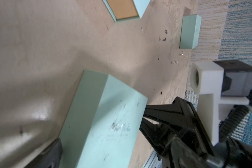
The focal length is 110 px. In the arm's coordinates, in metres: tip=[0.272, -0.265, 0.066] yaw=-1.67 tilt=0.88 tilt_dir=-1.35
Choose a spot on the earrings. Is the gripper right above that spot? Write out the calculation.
Earrings: at (174, 61)
Where the gripper would land: (108, 136)
Error right in the picture ≈ 0.299 m
Error up in the picture ≈ 0.039 m
Picture right, in the arm's axes = (cos(yaw), sin(yaw)) = (cos(-1.67), sin(-1.67)) = (-0.099, -0.995)
Picture up, in the arm's axes = (-sin(yaw), cos(yaw)) = (0.995, -0.099)
Move = error right × picture right + error up × picture up = 0.299 × (-0.099, -0.995) + 0.039 × (0.995, -0.099) = (0.009, -0.301) m
Goal = tip + move = (0.272, -0.265) + (0.009, -0.301) = (0.281, -0.566) m
Length of the move = √(0.009² + (-0.301)²) = 0.301 m
Lined up (within 0.02 m)? 0.301 ≥ 0.02, so no
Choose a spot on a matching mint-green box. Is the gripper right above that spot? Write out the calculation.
Matching mint-green box: at (189, 32)
Where the gripper would land: (108, 136)
Error right in the picture ≈ 0.332 m
Error up in the picture ≈ 0.116 m
Picture right, in the arm's axes = (cos(yaw), sin(yaw)) = (cos(-1.67), sin(-1.67)) = (-0.099, -0.995)
Picture up, in the arm's axes = (-sin(yaw), cos(yaw)) = (0.995, -0.099)
Move = error right × picture right + error up × picture up = 0.332 × (-0.099, -0.995) + 0.116 × (0.995, -0.099) = (0.083, -0.342) m
Goal = tip + move = (0.272, -0.265) + (0.083, -0.342) = (0.355, -0.607) m
Length of the move = √(0.083² + (-0.342)²) = 0.352 m
Lined up (within 0.02 m)? 0.352 ≥ 0.02, so no
